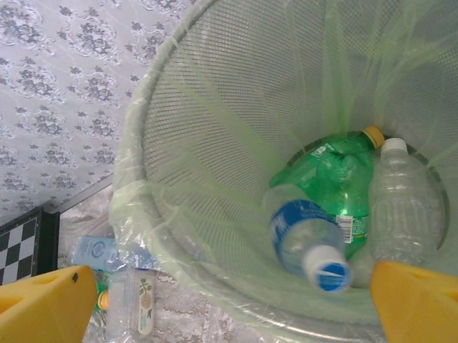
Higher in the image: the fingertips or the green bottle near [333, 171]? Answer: the green bottle near [333, 171]
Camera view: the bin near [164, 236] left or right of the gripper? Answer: left
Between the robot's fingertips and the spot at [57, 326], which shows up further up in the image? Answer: the robot's fingertips
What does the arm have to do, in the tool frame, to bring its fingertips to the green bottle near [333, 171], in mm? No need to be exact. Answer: 133 right, 82 down, 257 forward
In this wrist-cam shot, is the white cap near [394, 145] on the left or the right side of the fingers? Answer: right
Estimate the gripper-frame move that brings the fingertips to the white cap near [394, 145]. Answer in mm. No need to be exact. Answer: 217 right, 52 down, 275 forward
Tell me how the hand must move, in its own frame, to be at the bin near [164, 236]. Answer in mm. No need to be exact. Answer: 35 left, 20 down, 48 forward
